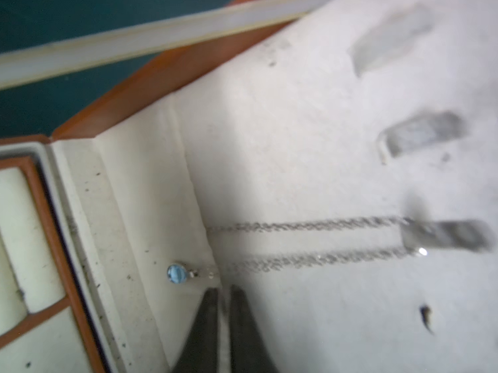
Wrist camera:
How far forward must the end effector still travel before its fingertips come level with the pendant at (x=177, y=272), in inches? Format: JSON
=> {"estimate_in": 0.5}
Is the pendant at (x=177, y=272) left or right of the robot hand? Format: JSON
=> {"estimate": "left"}
